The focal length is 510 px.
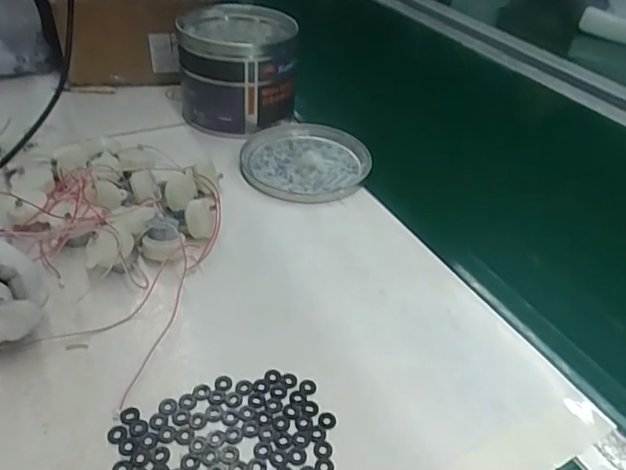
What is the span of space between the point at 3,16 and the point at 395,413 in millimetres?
574

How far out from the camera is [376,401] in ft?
1.05

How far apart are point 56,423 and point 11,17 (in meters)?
0.49

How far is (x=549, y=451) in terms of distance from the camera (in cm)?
30.3

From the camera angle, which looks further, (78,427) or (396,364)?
(396,364)

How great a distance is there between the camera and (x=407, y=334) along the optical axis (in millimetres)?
364

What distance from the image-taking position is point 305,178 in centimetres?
51.2

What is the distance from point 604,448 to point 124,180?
15.64 inches

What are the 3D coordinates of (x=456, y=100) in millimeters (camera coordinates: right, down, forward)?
(324, -303, 1158)

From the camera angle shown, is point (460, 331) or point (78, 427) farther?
point (460, 331)

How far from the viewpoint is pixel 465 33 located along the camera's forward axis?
925 millimetres

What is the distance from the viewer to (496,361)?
1.162ft

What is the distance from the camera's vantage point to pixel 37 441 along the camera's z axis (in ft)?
0.93

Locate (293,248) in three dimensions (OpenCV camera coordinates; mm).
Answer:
(-16, 12, 434)

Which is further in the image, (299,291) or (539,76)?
(539,76)

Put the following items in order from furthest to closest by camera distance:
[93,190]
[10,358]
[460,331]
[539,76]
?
[539,76], [93,190], [460,331], [10,358]

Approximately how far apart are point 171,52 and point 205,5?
65mm

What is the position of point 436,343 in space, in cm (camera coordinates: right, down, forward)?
(8.7, 7.6, 36.1)

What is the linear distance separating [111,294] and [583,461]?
32.4cm

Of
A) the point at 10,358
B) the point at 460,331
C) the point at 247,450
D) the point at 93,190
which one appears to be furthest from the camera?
the point at 93,190

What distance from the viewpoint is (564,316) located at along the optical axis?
1241 millimetres

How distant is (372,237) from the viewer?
442mm

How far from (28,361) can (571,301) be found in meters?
1.20
